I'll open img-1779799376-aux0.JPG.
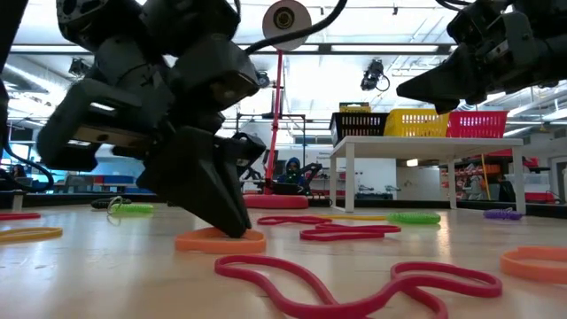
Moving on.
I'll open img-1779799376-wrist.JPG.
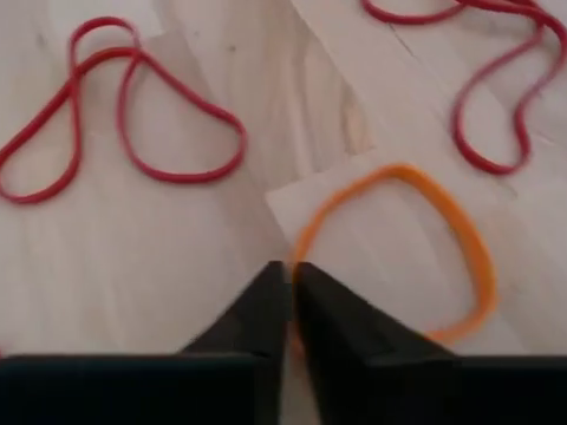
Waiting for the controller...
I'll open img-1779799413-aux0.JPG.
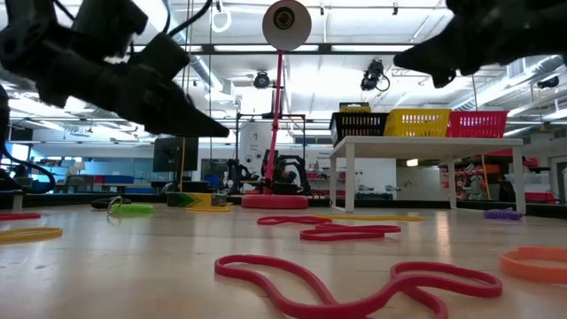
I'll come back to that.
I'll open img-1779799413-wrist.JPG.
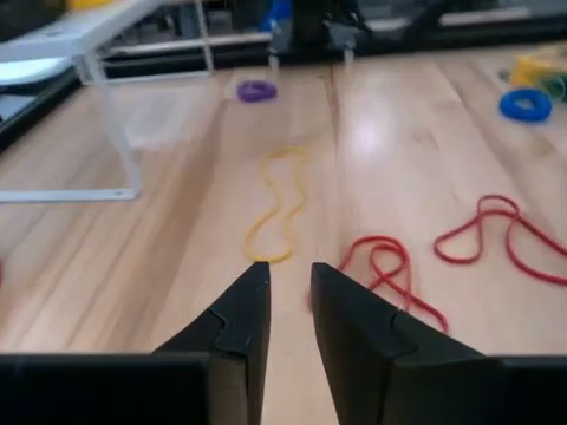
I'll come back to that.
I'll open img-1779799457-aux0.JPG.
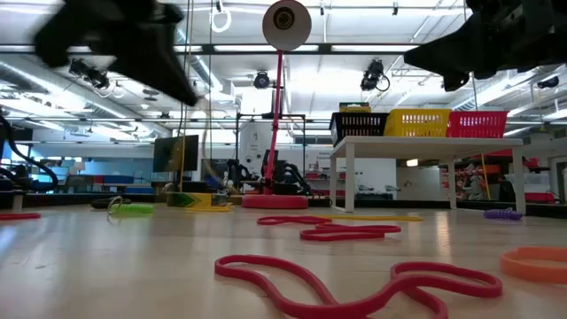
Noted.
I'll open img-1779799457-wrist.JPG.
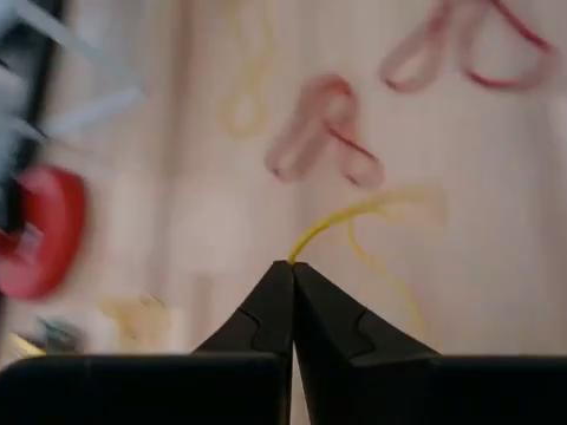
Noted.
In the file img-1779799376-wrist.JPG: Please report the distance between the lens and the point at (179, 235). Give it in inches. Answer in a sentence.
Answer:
The range from the camera to the point at (179, 235) is 4.2 inches.
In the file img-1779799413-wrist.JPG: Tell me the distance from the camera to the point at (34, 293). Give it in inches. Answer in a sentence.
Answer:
Seen from the camera, the point at (34, 293) lies at a depth of 10.0 inches.
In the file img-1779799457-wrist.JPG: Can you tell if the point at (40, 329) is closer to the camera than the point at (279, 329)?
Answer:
no
